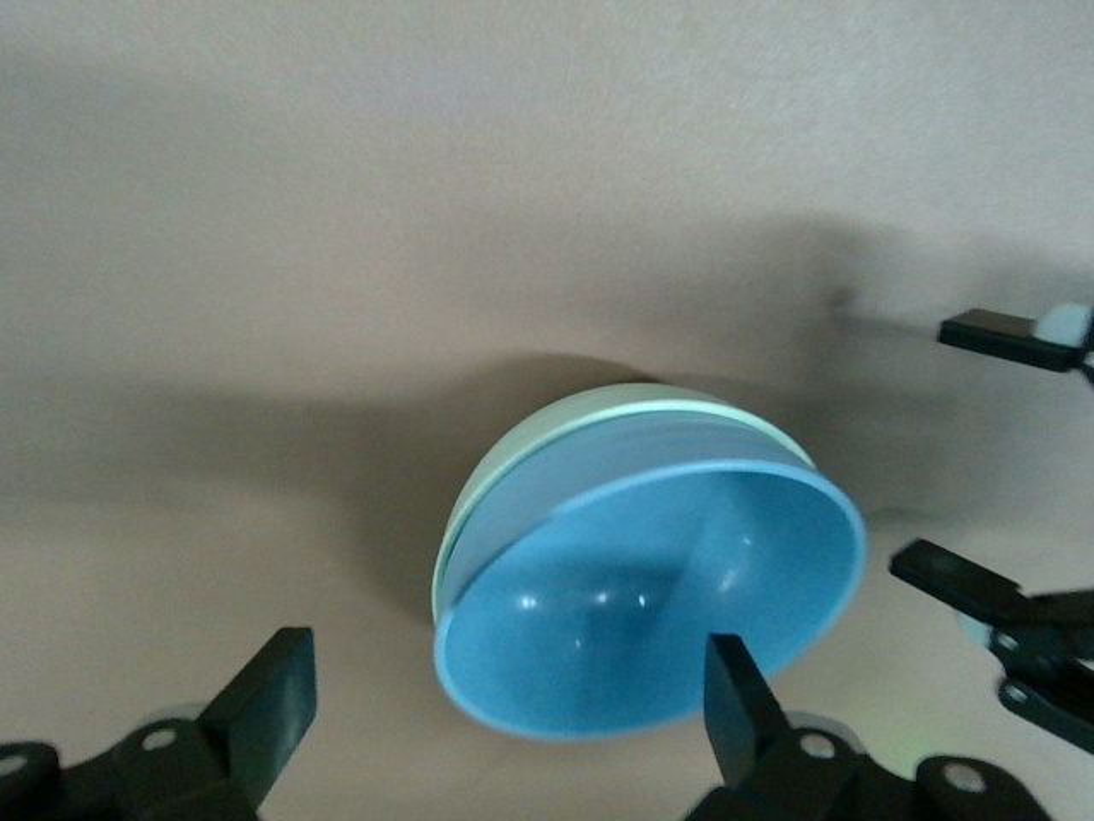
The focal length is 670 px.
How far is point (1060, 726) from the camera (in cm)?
20.2
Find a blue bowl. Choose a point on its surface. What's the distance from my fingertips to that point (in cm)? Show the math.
Where the fingertips would meet: at (510, 668), depth ≈ 16.4 cm
Blue bowl: at (652, 531), depth ≈ 25.9 cm
Forward = object depth - fingertip depth = 25.9 - 16.4 = 9.5 cm
Right of the fingertips ≈ 4.9 cm
Down from the fingertips ≈ -1.8 cm
Total distance = √(forward² + right² + down²) = √(9.5² + 4.9² + (-1.8)²) = 10.8 cm
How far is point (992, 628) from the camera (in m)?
0.213
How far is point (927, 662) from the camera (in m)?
0.345
